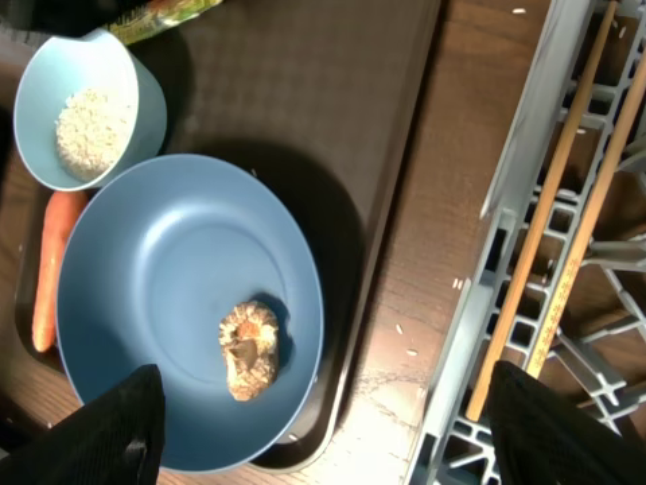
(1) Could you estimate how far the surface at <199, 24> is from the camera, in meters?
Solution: Approximately 0.335m
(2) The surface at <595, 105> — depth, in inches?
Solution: Approximately 9.3in
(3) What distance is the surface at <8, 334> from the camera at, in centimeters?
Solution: Approximately 39.9cm
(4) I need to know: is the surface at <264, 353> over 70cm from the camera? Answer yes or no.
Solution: No
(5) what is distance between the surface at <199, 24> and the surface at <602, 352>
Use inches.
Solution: Approximately 13.8in
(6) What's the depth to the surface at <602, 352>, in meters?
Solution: Approximately 0.239m
